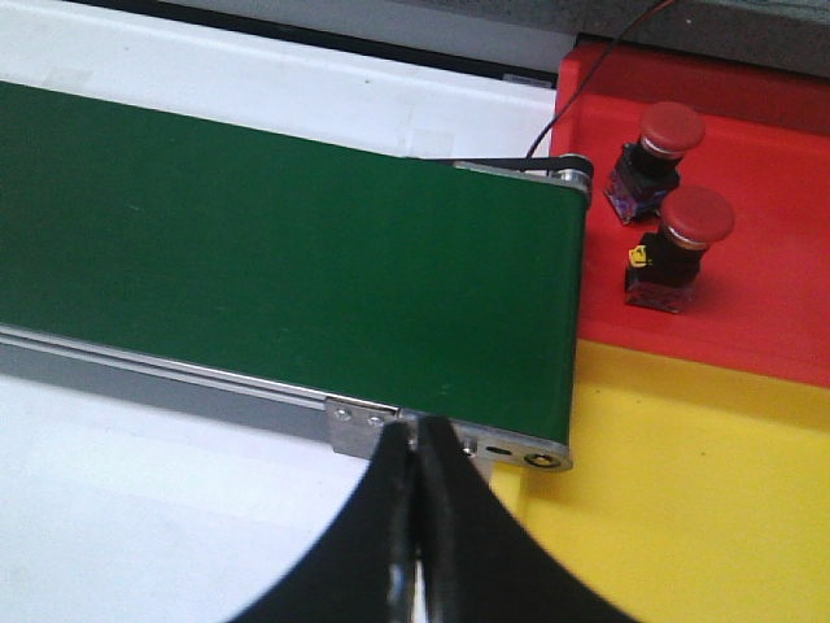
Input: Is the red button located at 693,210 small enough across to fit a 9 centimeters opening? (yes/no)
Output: yes
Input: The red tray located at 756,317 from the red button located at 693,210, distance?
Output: roughly 10.3 centimeters
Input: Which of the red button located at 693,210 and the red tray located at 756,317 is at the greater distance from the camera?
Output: the red tray
